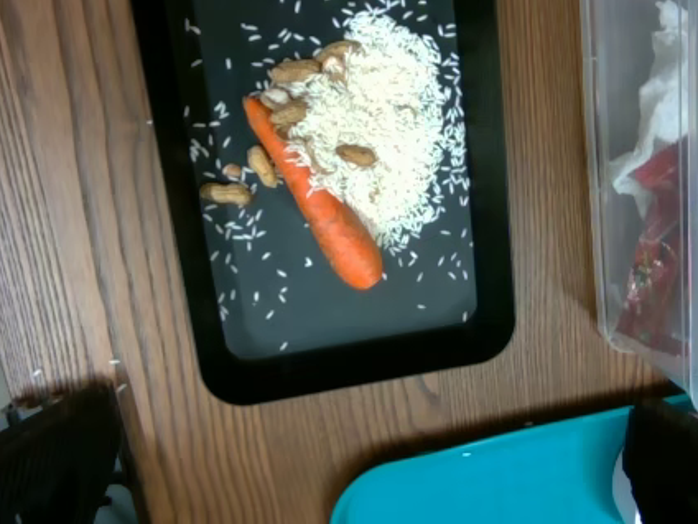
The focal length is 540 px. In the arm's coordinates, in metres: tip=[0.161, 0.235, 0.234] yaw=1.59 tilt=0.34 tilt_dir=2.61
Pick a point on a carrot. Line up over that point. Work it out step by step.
Carrot: at (348, 246)
Where the gripper would land: (302, 221)
Offset right in the picture: about 0.026 m
Offset up in the picture: about -0.012 m
Picture right, in the arm's axes = (cos(yaw), sin(yaw)) = (cos(1.59), sin(1.59)) = (-0.019, 1.000)
Picture up, in the arm's axes = (-sin(yaw), cos(yaw)) = (-1.000, -0.019)
Move = offset right * picture right + offset up * picture up = 0.026 * (-0.019, 1.000) + (-0.012) * (-1.000, -0.019) = (0.012, 0.026) m
Goal = tip + move = (0.161, 0.235) + (0.012, 0.026) = (0.173, 0.261) m
Length of the move = sqrt(0.012^2 + 0.026^2) = 0.029 m
Lined up to begin with (within 0.02 m)? 0.029 >= 0.02, so no
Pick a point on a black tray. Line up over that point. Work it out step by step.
Black tray: at (344, 336)
Where the gripper would land: (302, 221)
Offset right in the picture: about 0.027 m
Offset up in the picture: about -0.077 m
Picture right, in the arm's axes = (cos(yaw), sin(yaw)) = (cos(1.59), sin(1.59)) = (-0.019, 1.000)
Picture up, in the arm's axes = (-sin(yaw), cos(yaw)) = (-1.000, -0.019)
Move = offset right * picture right + offset up * picture up = 0.027 * (-0.019, 1.000) + (-0.077) * (-1.000, -0.019) = (0.076, 0.028) m
Goal = tip + move = (0.161, 0.235) + (0.076, 0.028) = (0.237, 0.263) m
Length of the move = sqrt(0.076^2 + 0.028^2) = 0.081 m
Lined up to begin with (within 0.02 m)? 0.081 >= 0.02, so no
